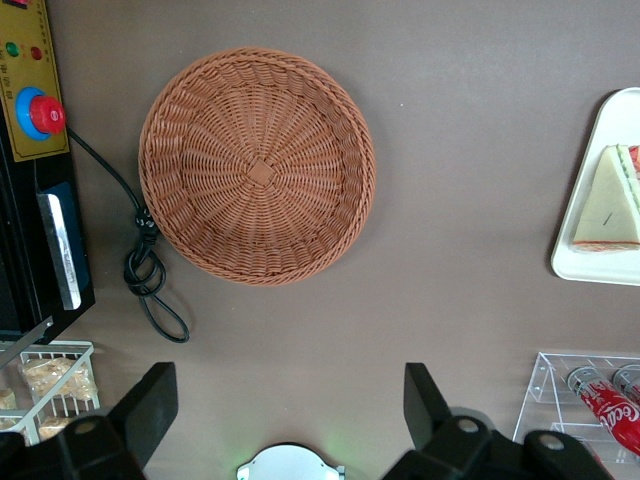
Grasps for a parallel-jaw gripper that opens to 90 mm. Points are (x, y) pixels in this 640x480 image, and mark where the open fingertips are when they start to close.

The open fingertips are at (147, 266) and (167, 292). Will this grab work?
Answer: Yes

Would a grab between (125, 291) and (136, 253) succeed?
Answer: No

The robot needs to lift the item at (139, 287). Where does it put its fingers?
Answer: [[134, 302], [155, 258]]

